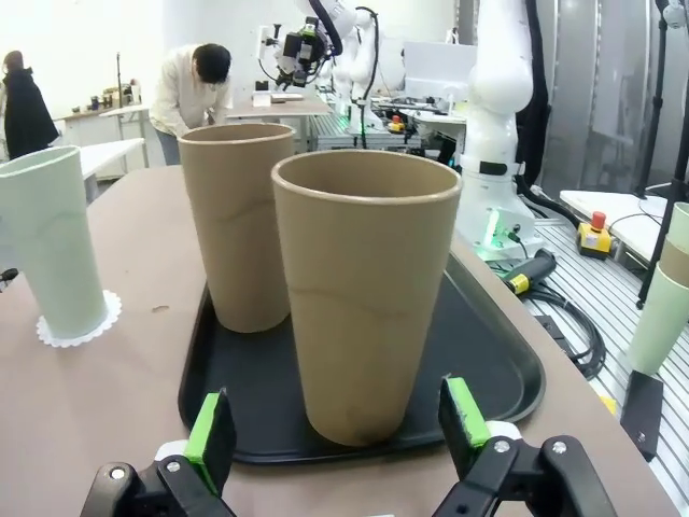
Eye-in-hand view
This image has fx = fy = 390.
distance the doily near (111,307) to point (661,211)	1.35 meters.
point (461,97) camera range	2.01 meters.
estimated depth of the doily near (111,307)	0.35 meters.
